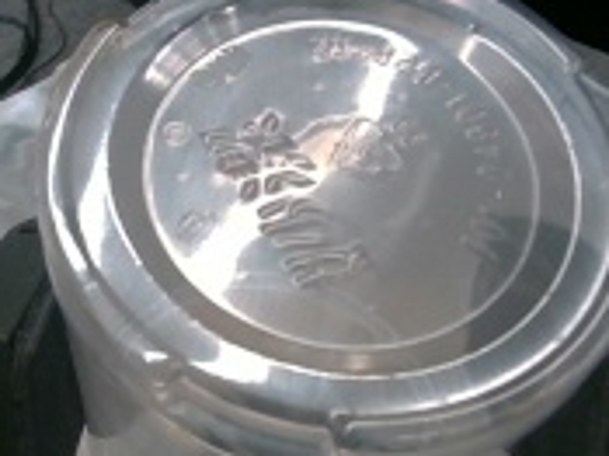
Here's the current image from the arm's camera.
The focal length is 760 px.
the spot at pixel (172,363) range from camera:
7.3 centimeters.
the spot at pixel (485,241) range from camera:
8.4 centimeters.
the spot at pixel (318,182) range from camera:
8.5 centimeters.
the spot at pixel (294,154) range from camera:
8.6 centimeters.
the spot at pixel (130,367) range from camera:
7.4 centimeters.
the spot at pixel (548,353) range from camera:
7.8 centimeters.
